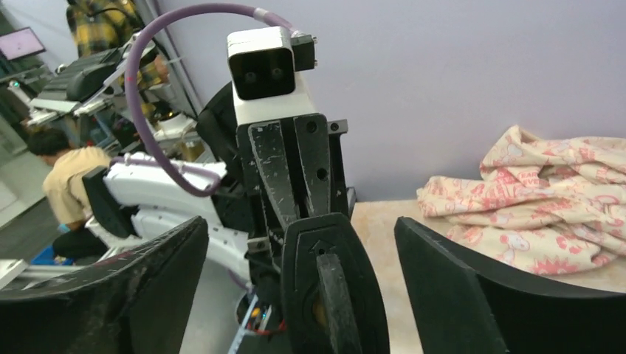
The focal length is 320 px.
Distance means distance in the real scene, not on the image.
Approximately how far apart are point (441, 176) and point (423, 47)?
248 mm

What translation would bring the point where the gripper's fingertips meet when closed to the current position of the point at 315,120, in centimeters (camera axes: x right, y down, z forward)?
(0.5, -5.9, 6.0)

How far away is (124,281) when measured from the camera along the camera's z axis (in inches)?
3.13

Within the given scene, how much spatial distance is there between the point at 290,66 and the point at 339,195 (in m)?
0.10

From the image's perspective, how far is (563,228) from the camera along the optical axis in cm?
45.2

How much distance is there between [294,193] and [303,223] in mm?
90

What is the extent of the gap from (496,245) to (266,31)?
0.42 metres

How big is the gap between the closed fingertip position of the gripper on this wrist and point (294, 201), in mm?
46

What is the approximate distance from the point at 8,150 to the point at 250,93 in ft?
14.61

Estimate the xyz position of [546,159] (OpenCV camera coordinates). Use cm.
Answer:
(37.3, -3.1, 50.5)

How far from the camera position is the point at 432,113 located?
1.921 ft

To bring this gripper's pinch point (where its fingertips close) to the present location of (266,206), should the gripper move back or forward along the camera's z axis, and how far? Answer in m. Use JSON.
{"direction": "forward", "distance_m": 0.071}

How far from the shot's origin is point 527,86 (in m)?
0.52

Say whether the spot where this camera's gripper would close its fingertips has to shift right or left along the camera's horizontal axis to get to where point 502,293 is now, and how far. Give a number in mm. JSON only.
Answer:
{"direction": "right", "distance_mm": 46}

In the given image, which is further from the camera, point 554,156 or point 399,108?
point 399,108

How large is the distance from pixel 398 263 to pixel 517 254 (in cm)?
17.1

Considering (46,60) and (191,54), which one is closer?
(191,54)

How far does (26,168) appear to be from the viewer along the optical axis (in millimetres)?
3474

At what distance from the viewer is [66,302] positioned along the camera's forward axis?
0.06 metres

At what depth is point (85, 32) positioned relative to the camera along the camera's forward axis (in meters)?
1.12

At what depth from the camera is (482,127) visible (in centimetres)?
57.8

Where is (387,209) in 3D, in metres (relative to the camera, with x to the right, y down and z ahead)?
(0.149, 0.060, 0.645)

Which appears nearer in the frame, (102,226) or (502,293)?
(502,293)

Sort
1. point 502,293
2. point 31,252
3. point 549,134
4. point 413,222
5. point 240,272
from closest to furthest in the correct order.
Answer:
point 502,293 < point 413,222 < point 240,272 < point 549,134 < point 31,252

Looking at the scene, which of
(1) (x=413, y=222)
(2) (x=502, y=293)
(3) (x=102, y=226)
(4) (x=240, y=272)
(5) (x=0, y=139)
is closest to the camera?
(2) (x=502, y=293)

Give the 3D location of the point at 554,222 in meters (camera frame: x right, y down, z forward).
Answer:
(0.348, 0.062, 0.455)

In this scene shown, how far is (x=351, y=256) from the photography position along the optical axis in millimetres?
105
